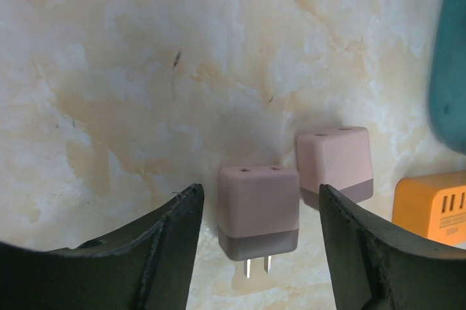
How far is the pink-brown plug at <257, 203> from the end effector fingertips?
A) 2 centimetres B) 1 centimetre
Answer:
B) 1 centimetre
